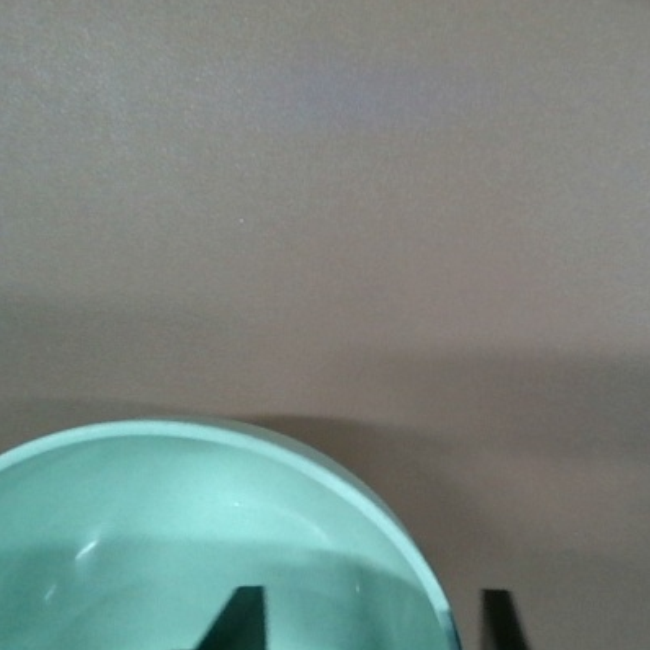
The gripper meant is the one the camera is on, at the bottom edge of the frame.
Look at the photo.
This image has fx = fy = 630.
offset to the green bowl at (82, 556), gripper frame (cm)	9 left, 1 up, 2 forward
